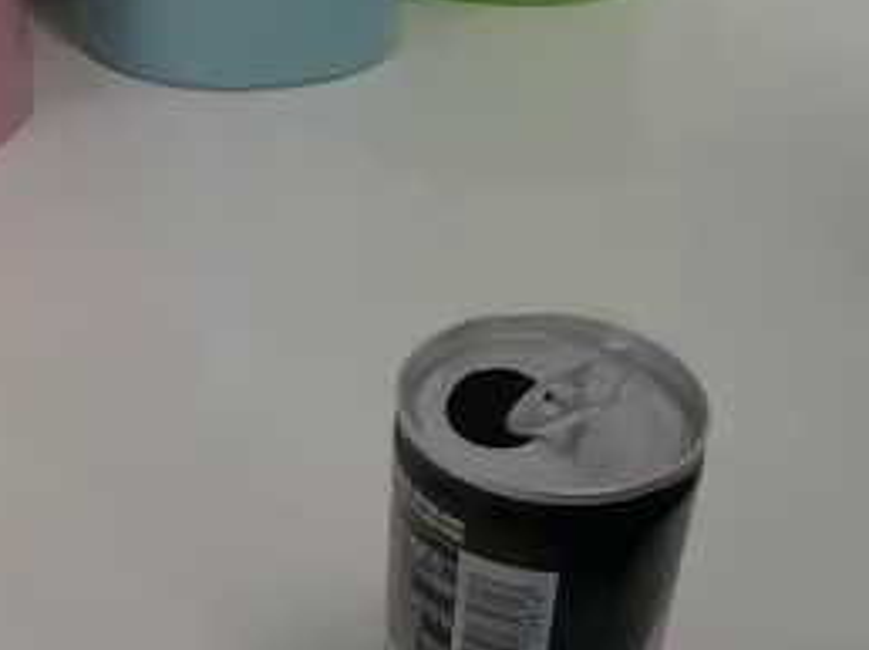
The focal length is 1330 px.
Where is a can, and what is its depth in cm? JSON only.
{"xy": [543, 513], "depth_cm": 20.5}
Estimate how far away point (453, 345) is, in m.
0.234
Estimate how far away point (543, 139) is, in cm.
53.6
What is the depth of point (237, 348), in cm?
41.3
